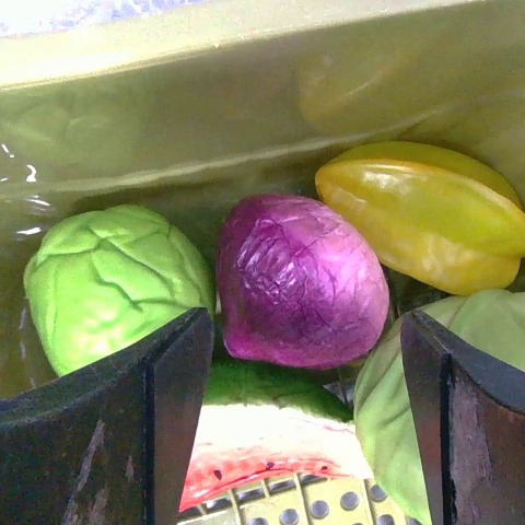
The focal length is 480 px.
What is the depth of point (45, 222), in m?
0.172
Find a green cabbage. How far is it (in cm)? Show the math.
Location: (116, 270)
Edge pixels: (31, 311), (190, 243)
Size in pixels = √((190 - 31)² + (311 - 243)²) = 173 px
True size ≈ 5.7 cm
Distance from the camera = focal length × true size / size in pixels = 480 × 5.7 / 173 = 15.8 cm
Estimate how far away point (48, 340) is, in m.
0.157
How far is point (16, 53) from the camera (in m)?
0.074
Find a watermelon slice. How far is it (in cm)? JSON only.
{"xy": [275, 431], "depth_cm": 19.1}
